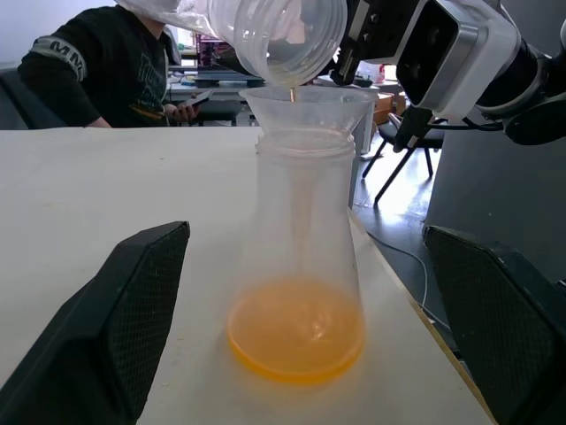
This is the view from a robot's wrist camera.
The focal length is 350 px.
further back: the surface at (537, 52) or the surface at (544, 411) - the surface at (537, 52)
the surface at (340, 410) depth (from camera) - 17.0 cm
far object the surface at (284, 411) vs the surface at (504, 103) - the surface at (504, 103)
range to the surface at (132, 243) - 7.8 cm
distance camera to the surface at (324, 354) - 19.5 cm
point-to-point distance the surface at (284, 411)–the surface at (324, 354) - 3.9 cm
